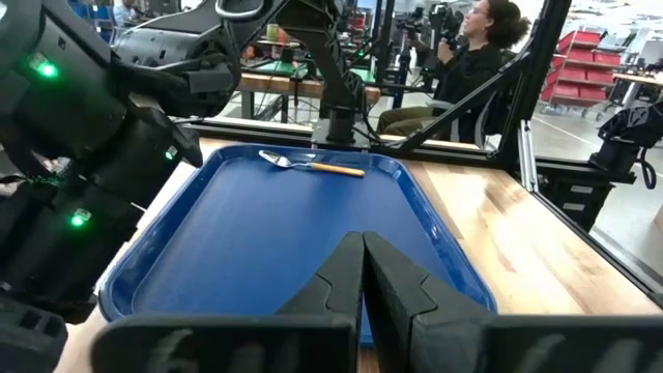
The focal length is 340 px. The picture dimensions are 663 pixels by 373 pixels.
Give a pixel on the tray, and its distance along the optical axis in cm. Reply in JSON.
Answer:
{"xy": [312, 238], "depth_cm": 40.9}

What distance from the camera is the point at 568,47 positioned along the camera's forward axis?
15.842ft

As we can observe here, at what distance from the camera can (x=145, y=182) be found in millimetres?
208

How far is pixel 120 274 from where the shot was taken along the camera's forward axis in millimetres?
293

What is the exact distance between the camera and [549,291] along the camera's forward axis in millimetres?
363

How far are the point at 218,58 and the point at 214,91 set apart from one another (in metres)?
0.025

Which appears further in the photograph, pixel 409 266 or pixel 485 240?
pixel 485 240

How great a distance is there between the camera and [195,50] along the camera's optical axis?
228 mm

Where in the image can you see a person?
(471,52)

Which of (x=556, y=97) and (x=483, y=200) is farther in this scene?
(x=556, y=97)

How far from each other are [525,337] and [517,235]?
49.6 centimetres

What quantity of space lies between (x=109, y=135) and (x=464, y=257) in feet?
1.118

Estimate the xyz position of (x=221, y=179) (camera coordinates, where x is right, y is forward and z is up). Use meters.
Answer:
(-0.179, 0.532, 0.015)

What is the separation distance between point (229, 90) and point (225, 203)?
0.807 ft

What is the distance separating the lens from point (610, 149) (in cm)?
73.5

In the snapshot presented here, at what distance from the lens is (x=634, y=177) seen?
29.16 inches

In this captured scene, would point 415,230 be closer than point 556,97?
Yes

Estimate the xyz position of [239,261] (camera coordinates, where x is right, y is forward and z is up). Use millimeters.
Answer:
(-100, 356, -77)

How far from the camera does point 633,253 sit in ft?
7.078
